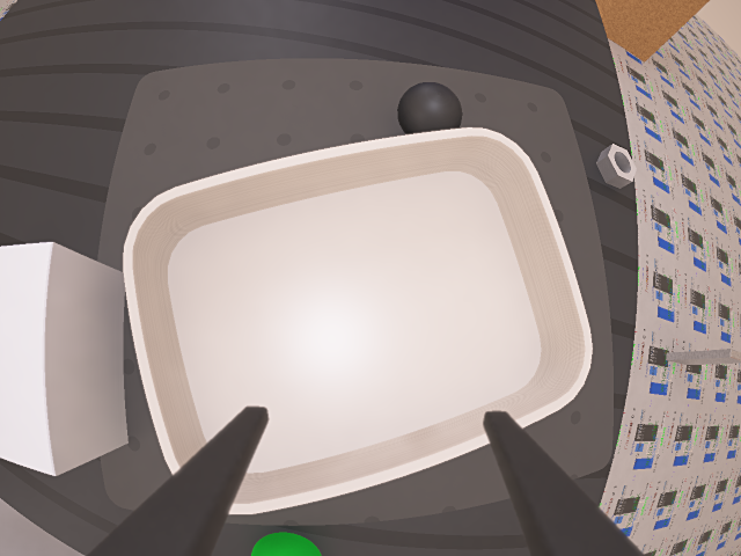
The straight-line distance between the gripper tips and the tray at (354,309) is 109 mm.
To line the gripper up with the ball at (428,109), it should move 30 mm right and 116 mm up.
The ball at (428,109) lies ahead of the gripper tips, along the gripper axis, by 129 mm.
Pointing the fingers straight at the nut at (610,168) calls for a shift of 195 mm right and 96 mm up.
